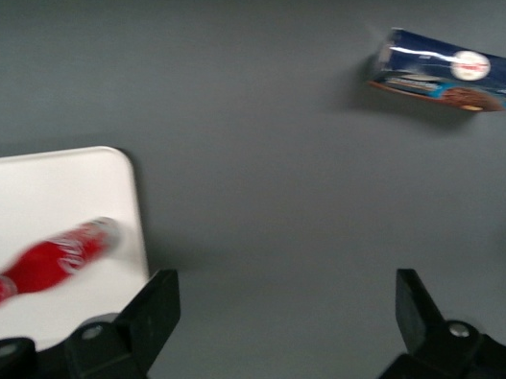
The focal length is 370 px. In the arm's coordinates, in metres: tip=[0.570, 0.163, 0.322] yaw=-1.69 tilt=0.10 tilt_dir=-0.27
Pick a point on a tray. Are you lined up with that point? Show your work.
Tray: at (83, 188)
Going straight down, the gripper lands at: (297, 181)
Gap right in the image ≈ -0.283 m
Gap up in the image ≈ -0.005 m
Image right, in the arm's axes = (cos(yaw), sin(yaw)) = (cos(-1.69), sin(-1.69)) = (-0.119, -0.993)
Image up, in the arm's axes = (-sin(yaw), cos(yaw)) = (0.993, -0.119)
Move = gap right × image right + gap up × image up = -0.283 × (-0.119, -0.993) + (-0.005) × (0.993, -0.119) = (0.029, 0.282) m
Goal = tip + move = (0.570, 0.163) + (0.029, 0.282) = (0.599, 0.445) m
Distance to move = √(0.029² + 0.282²) = 0.283 m
Lined up (within 0.02 m)? 0.283 ≥ 0.02, so no
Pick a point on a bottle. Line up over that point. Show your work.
Bottle: at (52, 258)
Going straight down, the gripper lands at: (297, 181)
Gap right in the image ≈ -0.249 m
Gap up in the image ≈ -0.061 m
Image right, in the arm's axes = (cos(yaw), sin(yaw)) = (cos(-1.69), sin(-1.69)) = (-0.119, -0.993)
Image up, in the arm's axes = (-sin(yaw), cos(yaw)) = (0.993, -0.119)
Move = gap right × image right + gap up × image up = -0.249 × (-0.119, -0.993) + (-0.061) × (0.993, -0.119) = (-0.031, 0.255) m
Goal = tip + move = (0.570, 0.163) + (-0.031, 0.255) = (0.539, 0.418) m
Distance to move = √((-0.031)² + 0.255²) = 0.257 m
Lined up before moving (within 0.02 m)? 0.257 ≥ 0.02, so no
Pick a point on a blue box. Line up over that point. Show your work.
Blue box: at (458, 73)
Going straight down, the gripper lands at: (297, 181)
Gap right in the image ≈ 0.160 m
Gap up in the image ≈ 0.118 m
Image right, in the arm's axes = (cos(yaw), sin(yaw)) = (cos(-1.69), sin(-1.69)) = (-0.119, -0.993)
Image up, in the arm's axes = (-sin(yaw), cos(yaw)) = (0.993, -0.119)
Move = gap right × image right + gap up × image up = 0.160 × (-0.119, -0.993) + 0.118 × (0.993, -0.119) = (0.098, -0.173) m
Goal = tip + move = (0.570, 0.163) + (0.098, -0.173) = (0.668, -0.010) m
Distance to move = √(0.098² + (-0.173)²) = 0.199 m
Lined up before moving (within 0.02 m)? 0.199 ≥ 0.02, so no
